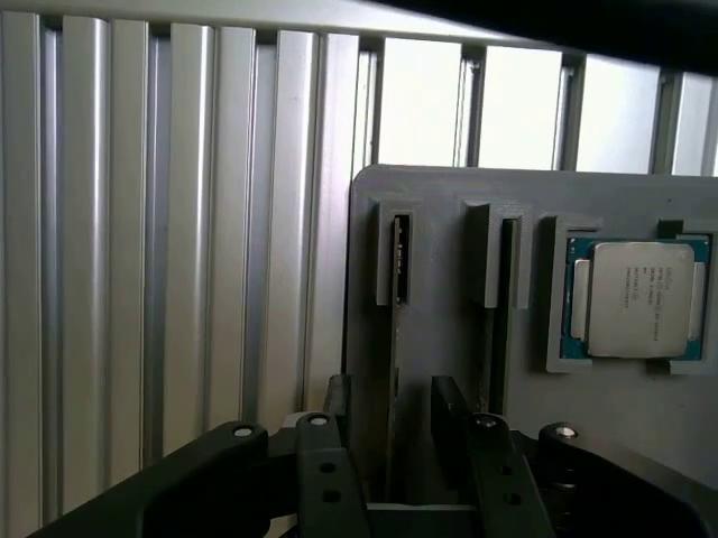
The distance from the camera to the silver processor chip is 158 millimeters.
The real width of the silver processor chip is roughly 37 millimeters.
